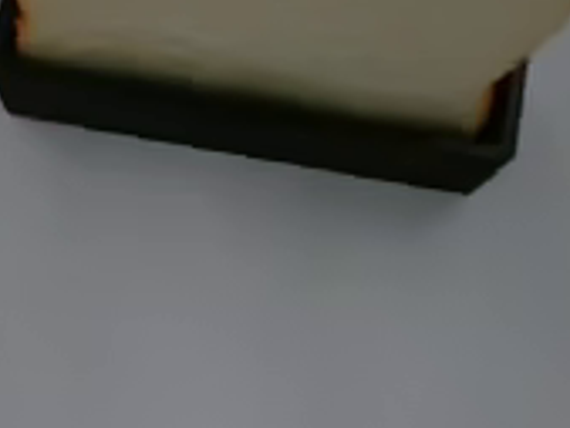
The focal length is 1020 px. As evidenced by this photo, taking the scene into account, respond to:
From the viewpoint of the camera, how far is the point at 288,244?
0.829 ft

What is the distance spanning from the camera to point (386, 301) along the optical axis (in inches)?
9.90

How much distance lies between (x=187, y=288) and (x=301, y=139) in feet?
0.150

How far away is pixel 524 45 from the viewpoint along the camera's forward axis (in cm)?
20.3

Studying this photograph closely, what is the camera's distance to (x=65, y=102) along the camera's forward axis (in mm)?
240

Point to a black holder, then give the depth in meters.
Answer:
(247, 129), 0.239 meters

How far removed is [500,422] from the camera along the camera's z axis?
24.7cm

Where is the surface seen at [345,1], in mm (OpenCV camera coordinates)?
(11, -40, 197)

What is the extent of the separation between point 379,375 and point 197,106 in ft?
0.256

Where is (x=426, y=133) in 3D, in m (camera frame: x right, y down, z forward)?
(0.032, -0.018, 0.236)

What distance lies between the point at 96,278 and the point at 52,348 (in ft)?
0.065

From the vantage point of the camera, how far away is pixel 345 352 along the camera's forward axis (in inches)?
9.75

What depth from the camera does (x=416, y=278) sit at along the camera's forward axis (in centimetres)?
25.4

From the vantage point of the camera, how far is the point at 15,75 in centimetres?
22.8
